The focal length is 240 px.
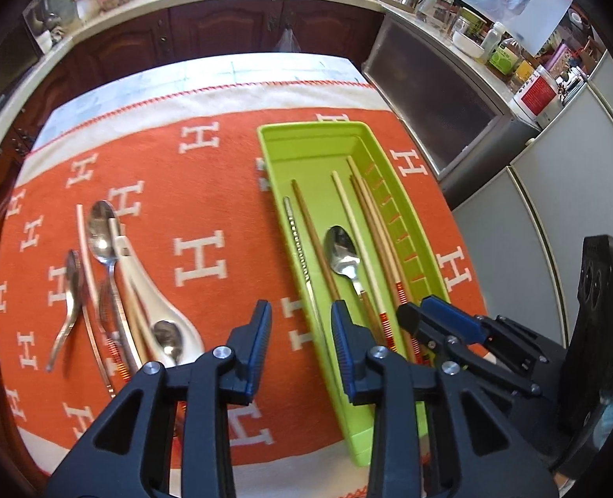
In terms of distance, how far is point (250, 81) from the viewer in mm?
301

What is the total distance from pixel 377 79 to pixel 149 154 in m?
0.878

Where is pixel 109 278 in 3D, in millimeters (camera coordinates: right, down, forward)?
(-179, 29, 164)

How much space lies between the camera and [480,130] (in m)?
0.441

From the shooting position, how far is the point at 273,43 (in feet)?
2.004

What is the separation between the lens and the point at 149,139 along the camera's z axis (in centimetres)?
22.9

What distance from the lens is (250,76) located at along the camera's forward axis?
1.005ft

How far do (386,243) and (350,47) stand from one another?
922mm

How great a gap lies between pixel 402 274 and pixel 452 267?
80 millimetres

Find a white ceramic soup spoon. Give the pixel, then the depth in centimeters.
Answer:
(152, 297), 16.2 centimeters

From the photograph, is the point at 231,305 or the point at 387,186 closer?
the point at 231,305

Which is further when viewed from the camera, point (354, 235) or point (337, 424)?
point (354, 235)

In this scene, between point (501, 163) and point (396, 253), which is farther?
point (501, 163)

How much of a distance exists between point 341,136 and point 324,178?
0.170 ft

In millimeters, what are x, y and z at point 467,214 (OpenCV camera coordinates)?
(464, -94, 574)

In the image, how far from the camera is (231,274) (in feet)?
0.649

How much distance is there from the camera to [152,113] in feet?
0.800

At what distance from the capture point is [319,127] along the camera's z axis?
222 mm
